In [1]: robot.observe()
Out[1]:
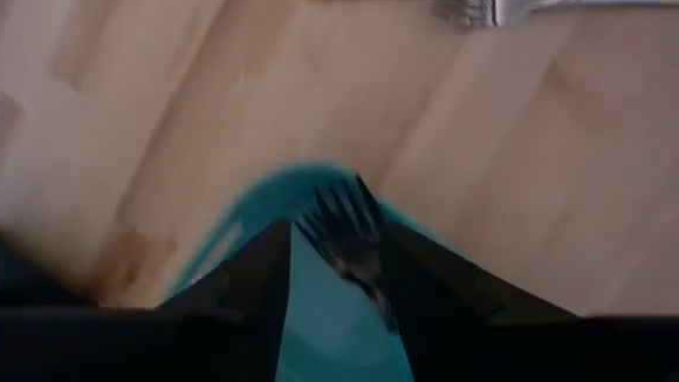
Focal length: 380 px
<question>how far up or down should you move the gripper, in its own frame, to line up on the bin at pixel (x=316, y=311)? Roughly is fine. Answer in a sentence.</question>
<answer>To line the gripper up with the bin at pixel (x=316, y=311) in its own frame, it must move 4 inches down.</answer>
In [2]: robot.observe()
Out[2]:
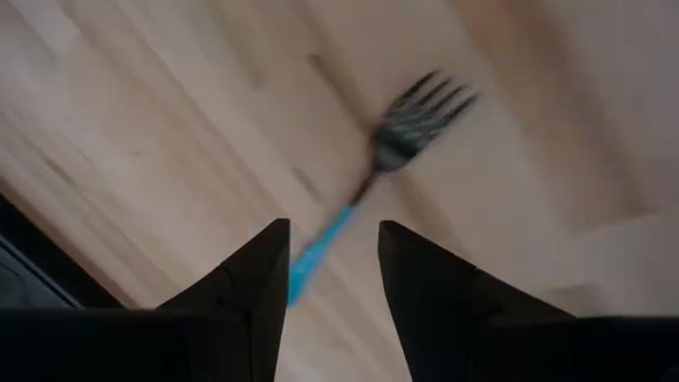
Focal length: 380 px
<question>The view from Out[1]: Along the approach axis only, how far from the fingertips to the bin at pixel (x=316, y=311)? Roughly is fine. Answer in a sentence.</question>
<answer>In the gripper's forward direction, the gap from the tips to the bin at pixel (x=316, y=311) measures 4 inches.</answer>
